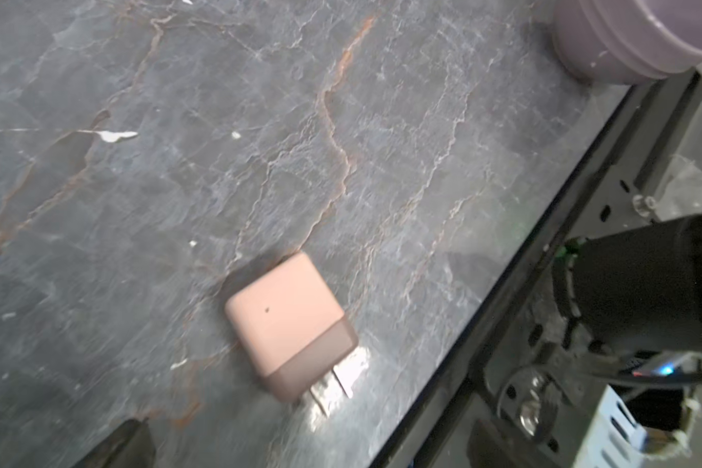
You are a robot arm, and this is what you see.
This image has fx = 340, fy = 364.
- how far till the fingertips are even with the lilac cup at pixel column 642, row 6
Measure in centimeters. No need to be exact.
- 19 cm
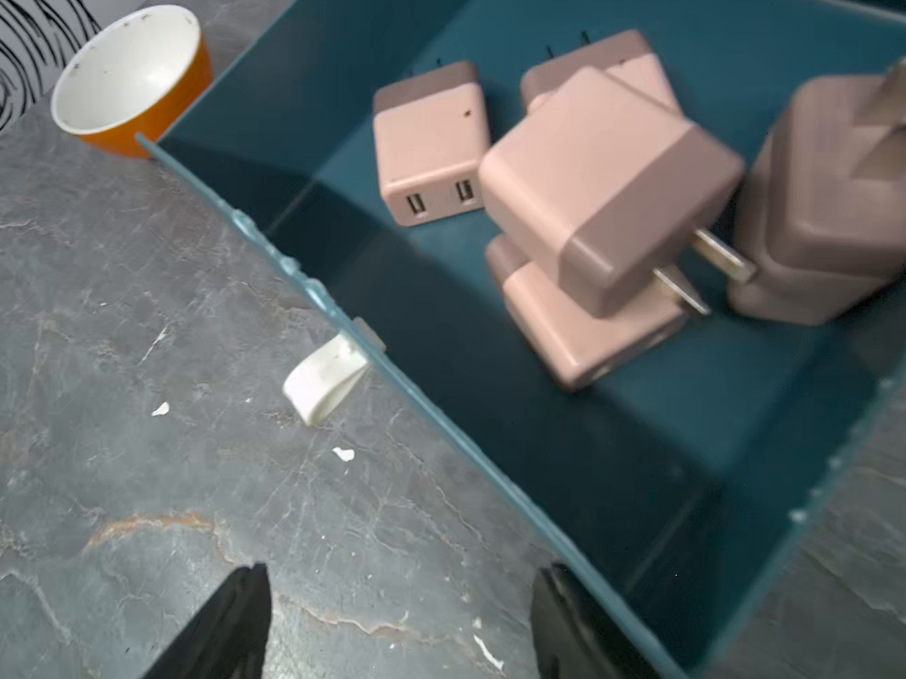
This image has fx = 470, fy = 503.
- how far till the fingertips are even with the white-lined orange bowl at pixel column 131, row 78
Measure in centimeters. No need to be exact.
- 34 cm
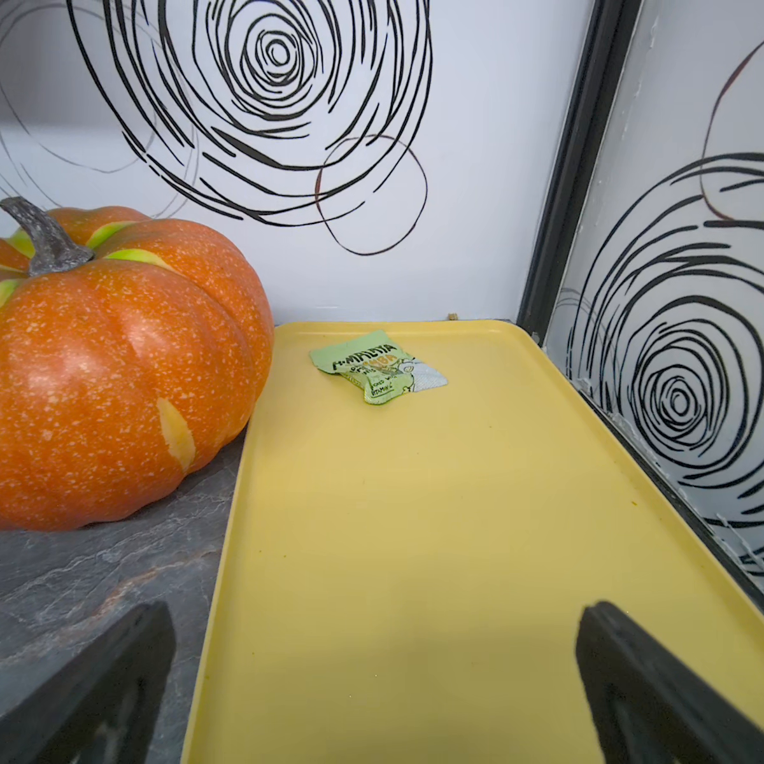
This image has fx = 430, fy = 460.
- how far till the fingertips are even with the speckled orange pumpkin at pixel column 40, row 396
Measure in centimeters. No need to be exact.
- 10 cm
